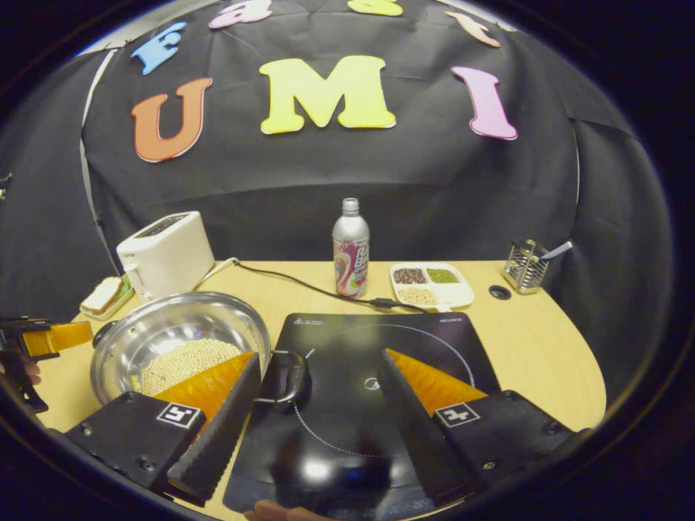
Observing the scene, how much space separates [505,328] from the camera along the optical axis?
343mm

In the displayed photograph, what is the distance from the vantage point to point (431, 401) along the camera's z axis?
0.086 m

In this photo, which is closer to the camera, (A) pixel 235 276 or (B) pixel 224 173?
(A) pixel 235 276

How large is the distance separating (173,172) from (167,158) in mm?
61

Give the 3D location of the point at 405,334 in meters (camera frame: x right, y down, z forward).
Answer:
(0.077, 0.107, 0.292)

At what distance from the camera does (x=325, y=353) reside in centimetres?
26.3

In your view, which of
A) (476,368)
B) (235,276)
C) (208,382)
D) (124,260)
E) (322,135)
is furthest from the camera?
(322,135)

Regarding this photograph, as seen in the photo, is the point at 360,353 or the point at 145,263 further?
the point at 145,263

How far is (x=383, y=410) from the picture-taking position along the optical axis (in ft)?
0.626

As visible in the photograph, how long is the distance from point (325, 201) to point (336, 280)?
0.292 m

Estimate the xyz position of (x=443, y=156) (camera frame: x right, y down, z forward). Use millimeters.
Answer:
(280, -329, 576)

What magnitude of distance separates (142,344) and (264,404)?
23.9cm

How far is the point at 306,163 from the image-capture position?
23.10 inches

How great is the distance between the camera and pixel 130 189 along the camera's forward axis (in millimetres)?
514

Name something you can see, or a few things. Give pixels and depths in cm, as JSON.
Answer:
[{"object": "induction cooktop", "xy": [351, 407], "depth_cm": 19.5}]

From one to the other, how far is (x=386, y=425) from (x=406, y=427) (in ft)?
0.420

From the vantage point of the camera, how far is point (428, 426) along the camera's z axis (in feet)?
0.219

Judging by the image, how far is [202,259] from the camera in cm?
49.5
